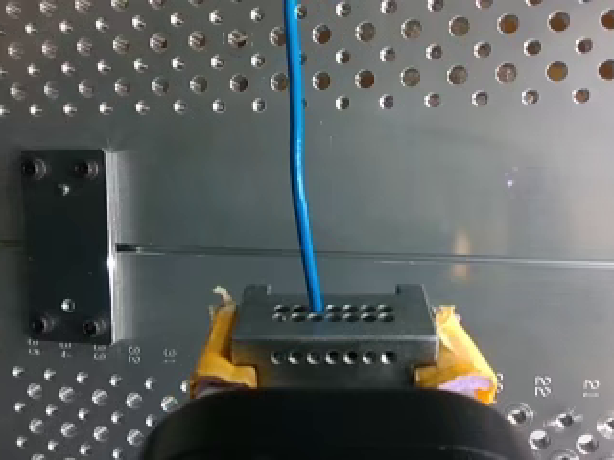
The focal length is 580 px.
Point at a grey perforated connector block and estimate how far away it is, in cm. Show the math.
Position in the image: (332, 324)
Opposite edges: (233, 335), (434, 335)
Apparent size = 434 - 233 = 201 px
Real size ≈ 4.0 cm
Depth = focal length * real size / apparent size = 580 * 4.0 / 201 = 11.5 cm
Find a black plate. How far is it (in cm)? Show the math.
Position in the image: (66, 246)
Opposite edges: (64, 150), (64, 342)
Apparent size = 342 - 150 = 192 px
Real size ≈ 9.9 cm
Depth = focal length * real size / apparent size = 580 * 9.9 / 192 = 29.9 cm
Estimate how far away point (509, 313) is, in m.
0.256
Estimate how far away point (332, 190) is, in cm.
26.8
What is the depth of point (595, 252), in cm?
24.5
